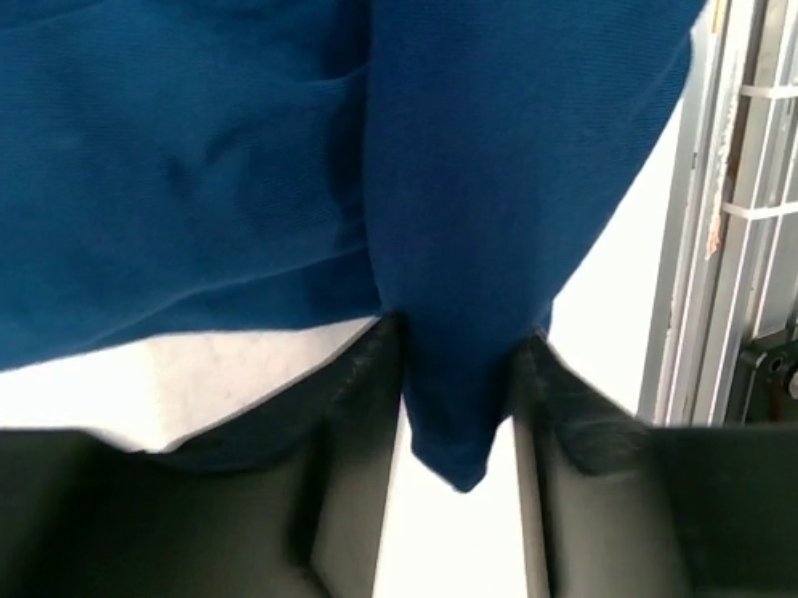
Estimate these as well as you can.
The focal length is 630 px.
the navy cloth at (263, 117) approach depth from the gripper tips = 23 millimeters
fingertip-to-navy cloth lateral offset = 39 millimeters to the left
